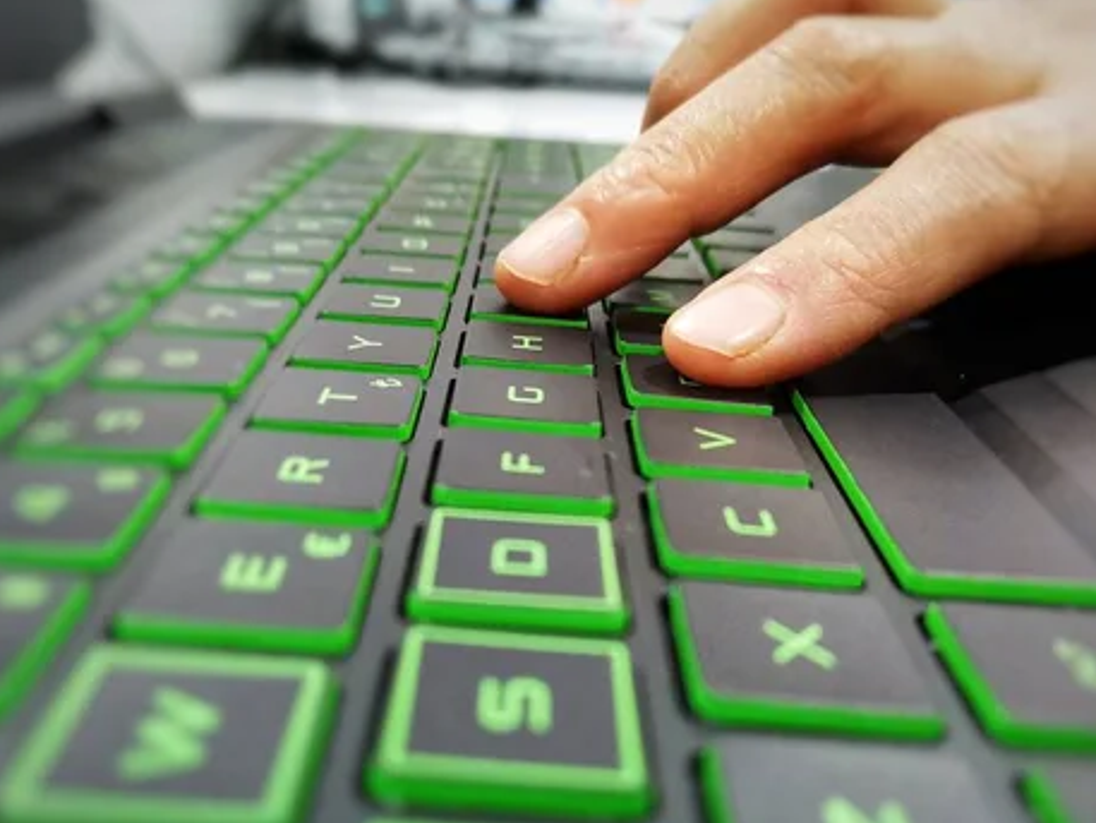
- The key with letter x at (797, 661) is how far from the space bar at (948, 505) (millimeters)? Answer in JSON.
- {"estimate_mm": 26}
- What distance is the space bar from the camera at (millimeters)? Answer in JSON.
- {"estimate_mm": 89}
